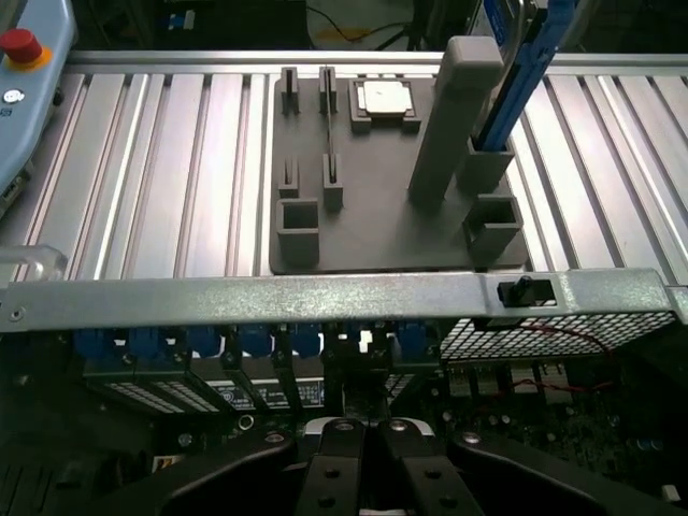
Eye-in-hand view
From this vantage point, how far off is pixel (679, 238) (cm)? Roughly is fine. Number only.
36
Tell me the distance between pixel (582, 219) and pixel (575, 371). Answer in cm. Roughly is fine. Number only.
15
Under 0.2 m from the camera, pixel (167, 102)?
No
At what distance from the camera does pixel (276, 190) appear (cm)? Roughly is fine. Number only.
36
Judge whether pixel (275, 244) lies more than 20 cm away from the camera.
Yes
